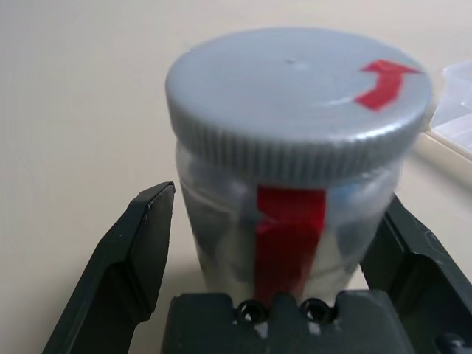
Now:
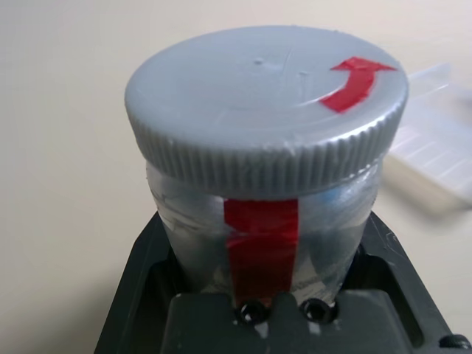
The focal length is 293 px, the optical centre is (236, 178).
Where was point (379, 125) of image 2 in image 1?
moved
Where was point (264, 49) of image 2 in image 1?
moved
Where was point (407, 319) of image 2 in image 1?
on the gripper
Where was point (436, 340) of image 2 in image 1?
on the gripper
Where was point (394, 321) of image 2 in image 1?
on the gripper
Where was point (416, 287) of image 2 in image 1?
on the gripper
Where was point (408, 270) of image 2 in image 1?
on the gripper
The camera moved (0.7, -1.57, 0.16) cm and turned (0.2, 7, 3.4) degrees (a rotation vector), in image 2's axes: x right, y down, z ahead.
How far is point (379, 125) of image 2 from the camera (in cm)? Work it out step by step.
Match in image 1: it moved, so can't triangulate
Depth: about 5.2 cm
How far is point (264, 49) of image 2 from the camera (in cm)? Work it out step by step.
Match in image 1: it moved, so can't triangulate
Depth: about 7.2 cm
